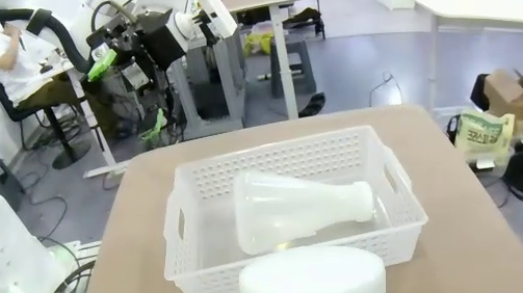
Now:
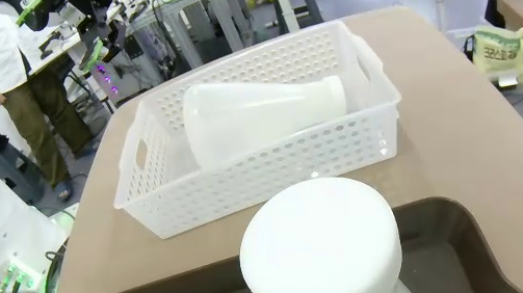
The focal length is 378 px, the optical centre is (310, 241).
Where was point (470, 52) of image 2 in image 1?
[453, 132]
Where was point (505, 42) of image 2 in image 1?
[488, 126]
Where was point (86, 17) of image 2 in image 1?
[149, 82]
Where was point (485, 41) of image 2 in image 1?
[469, 123]
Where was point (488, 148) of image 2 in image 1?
[484, 259]
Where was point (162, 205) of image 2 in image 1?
[210, 282]
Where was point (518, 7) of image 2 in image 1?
[504, 93]
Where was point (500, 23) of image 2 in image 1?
[485, 105]
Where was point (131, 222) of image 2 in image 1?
[160, 285]
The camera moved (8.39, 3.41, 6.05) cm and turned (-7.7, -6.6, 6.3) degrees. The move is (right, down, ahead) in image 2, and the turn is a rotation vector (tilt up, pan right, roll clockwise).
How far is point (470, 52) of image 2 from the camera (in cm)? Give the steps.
In image 1: (453, 132)
Lens distortion: too large to triangulate
Estimated depth ≈ 161.7 cm
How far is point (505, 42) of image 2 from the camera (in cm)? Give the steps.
In image 1: (488, 126)
Lens distortion: too large to triangulate
Estimated depth ≈ 137.1 cm
